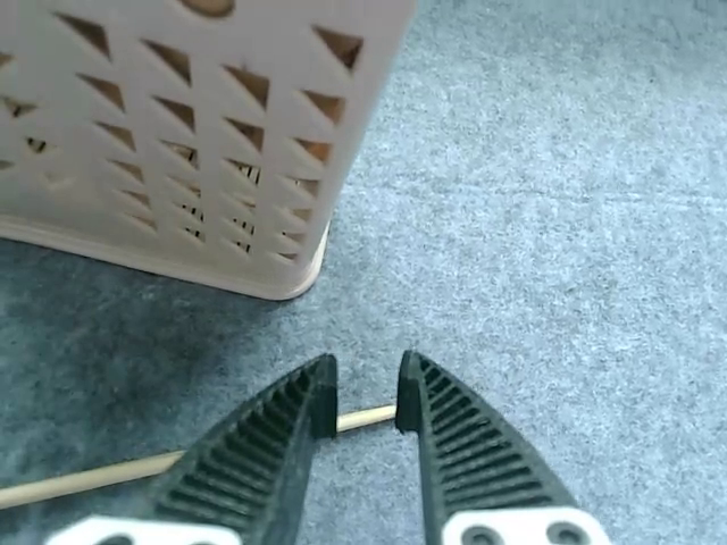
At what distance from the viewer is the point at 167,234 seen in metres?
0.169

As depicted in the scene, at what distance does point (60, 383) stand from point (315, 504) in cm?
9.6

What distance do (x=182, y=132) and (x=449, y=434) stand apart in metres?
0.089

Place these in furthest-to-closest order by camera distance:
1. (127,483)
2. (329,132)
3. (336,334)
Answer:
(336,334), (127,483), (329,132)

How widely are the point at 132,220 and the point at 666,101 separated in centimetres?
32.2

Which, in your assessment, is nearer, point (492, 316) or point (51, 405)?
point (51, 405)

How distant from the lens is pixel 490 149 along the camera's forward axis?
27.2 centimetres

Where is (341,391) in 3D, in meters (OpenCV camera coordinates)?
(-0.015, 0.046, 0.199)

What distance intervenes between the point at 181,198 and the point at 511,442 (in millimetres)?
109

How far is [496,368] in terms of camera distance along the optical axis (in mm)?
219

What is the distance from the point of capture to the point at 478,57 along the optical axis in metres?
0.299

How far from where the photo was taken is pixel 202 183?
5.42 inches

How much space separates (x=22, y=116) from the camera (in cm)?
12.1

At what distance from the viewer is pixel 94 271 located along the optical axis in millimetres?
193

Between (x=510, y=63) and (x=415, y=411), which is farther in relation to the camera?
(x=510, y=63)

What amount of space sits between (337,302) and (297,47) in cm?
13.2

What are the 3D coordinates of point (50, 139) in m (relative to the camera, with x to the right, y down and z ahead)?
(-0.082, -0.033, 0.128)

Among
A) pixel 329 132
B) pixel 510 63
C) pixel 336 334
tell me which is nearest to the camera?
pixel 329 132

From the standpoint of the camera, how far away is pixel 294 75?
0.099 metres

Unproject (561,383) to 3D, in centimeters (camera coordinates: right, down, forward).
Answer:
(8.0, 4.8, 22.4)

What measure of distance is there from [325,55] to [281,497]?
0.257 ft

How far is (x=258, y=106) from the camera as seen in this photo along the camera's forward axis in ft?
0.352

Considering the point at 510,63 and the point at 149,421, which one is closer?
the point at 149,421
